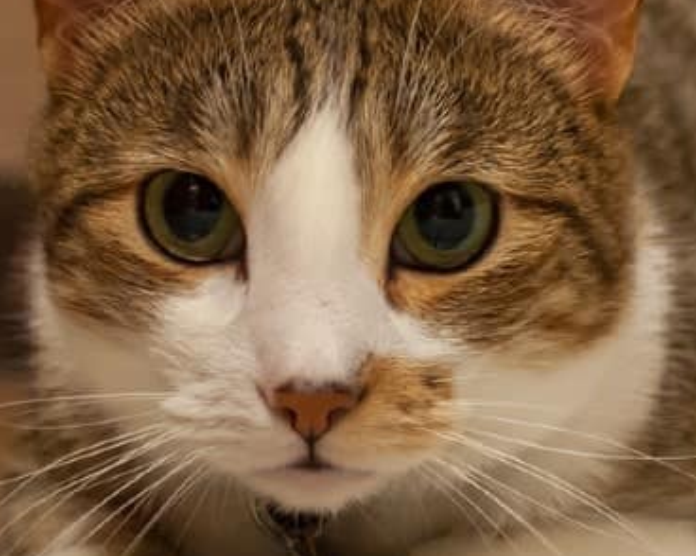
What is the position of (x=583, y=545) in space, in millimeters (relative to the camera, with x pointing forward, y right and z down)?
(1185, 131, 149)

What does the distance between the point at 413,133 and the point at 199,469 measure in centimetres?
20

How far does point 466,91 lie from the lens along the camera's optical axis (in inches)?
44.5

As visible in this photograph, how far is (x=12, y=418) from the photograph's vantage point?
139 cm

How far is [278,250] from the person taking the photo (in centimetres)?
103

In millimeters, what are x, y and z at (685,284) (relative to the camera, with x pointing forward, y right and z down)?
(1373, 218, 4)

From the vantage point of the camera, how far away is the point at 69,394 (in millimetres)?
1217

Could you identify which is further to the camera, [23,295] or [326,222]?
[23,295]

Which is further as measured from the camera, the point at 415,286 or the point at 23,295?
the point at 23,295

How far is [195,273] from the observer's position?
1083 mm

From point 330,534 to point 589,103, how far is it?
0.29m

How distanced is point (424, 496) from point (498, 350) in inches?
4.3

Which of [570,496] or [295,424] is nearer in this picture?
[295,424]

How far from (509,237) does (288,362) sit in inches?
7.3

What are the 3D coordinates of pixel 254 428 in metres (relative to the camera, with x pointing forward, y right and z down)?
(1.01, -0.04, 0.07)

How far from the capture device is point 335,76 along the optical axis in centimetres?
110

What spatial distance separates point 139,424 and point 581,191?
27 cm

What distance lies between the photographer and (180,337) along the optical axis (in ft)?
3.48

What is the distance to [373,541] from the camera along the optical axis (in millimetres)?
1192

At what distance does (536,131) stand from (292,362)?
9.7 inches

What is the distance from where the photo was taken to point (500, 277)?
1104 millimetres
